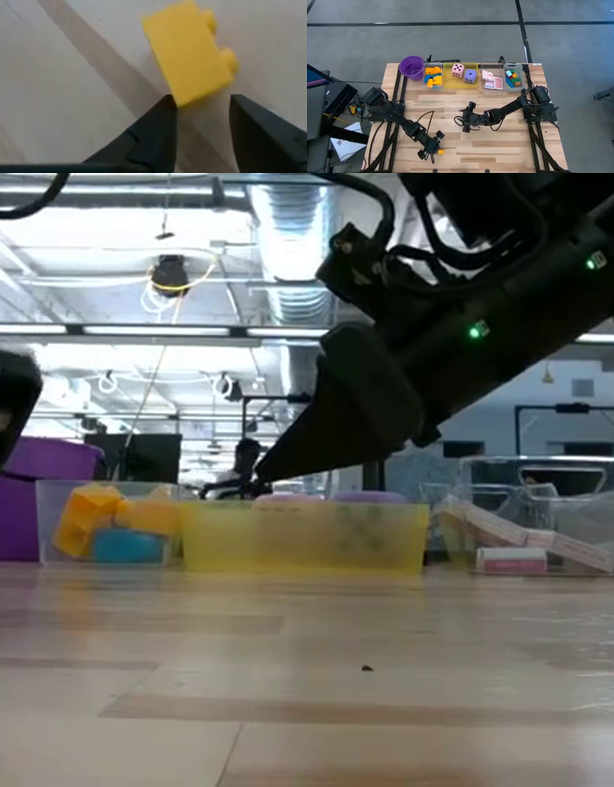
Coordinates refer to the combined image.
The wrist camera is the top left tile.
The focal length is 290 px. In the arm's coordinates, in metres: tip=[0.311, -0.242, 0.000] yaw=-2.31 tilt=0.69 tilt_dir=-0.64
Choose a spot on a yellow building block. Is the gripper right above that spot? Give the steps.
Yellow building block: at (187, 62)
Spot straight below the gripper: (207, 108)
Error right in the picture ~ -0.006 m
Error up in the picture ~ 0.011 m
Picture right, in the arm's axes = (cos(yaw), sin(yaw)) = (cos(-2.31), sin(-2.31)) = (-0.674, -0.739)
Picture up, in the arm's axes = (-sin(yaw), cos(yaw)) = (0.739, -0.674)
Move = error right * picture right + error up * picture up = -0.006 * (-0.674, -0.739) + 0.011 * (0.739, -0.674) = (0.012, -0.003) m
Goal = tip + move = (0.311, -0.242) + (0.012, -0.003) = (0.323, -0.245) m
Distance to move = sqrt(0.012**2 + (-0.003)**2) = 0.012 m
Lined up (within 0.02 m)? 0.012 < 0.02, so yes
